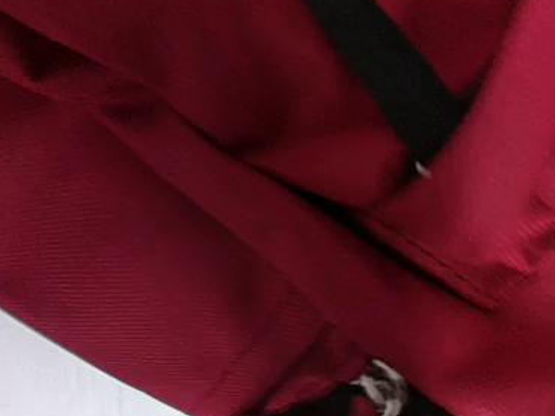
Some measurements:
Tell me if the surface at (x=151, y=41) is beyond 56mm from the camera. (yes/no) Yes
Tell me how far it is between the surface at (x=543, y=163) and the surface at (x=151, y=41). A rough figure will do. 7cm
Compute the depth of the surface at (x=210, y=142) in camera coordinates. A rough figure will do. 10cm
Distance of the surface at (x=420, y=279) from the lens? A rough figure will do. 9cm
